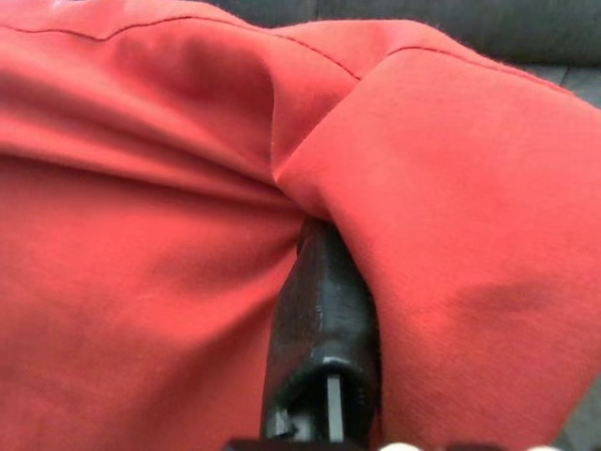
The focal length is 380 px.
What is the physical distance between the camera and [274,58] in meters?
0.074

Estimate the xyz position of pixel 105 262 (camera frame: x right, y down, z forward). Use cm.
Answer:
(-4.5, 1.0, 8.7)

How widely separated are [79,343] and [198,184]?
0.147 ft

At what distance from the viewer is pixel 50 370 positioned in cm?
8.5

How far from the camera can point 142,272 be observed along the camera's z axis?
86 millimetres

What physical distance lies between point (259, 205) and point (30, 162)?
0.058 metres

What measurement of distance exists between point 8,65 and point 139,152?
34 mm

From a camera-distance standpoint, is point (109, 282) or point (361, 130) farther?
point (109, 282)

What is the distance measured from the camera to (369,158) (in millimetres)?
60

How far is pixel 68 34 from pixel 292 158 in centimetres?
7.2

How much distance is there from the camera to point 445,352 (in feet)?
0.173

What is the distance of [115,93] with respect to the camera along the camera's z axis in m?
0.088

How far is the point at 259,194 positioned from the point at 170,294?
1.22 inches

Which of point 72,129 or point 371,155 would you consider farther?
point 72,129

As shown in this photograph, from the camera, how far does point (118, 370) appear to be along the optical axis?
82 millimetres

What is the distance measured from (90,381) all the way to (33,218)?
4.1 cm

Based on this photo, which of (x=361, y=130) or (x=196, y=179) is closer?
(x=361, y=130)

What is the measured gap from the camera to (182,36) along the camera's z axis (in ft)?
0.272

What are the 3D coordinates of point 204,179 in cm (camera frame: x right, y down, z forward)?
(-2.3, -0.9, 9.1)

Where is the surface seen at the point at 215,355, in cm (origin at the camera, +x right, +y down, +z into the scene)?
(-1.9, 3.1, 8.4)

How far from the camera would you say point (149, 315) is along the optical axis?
0.272 feet
